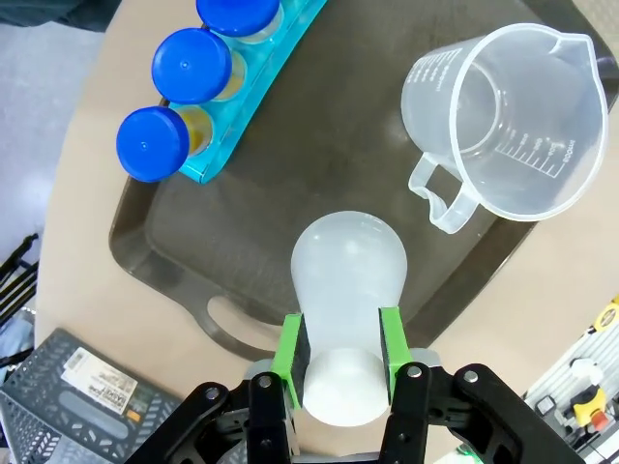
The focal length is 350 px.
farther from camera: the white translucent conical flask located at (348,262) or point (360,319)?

white translucent conical flask located at (348,262)

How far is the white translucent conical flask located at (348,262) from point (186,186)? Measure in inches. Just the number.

5.8

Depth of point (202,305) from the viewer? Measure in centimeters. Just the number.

29.2

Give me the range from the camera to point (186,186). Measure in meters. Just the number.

0.266

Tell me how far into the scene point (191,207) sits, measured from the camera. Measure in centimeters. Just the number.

27.4

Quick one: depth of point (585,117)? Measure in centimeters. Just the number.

13.7

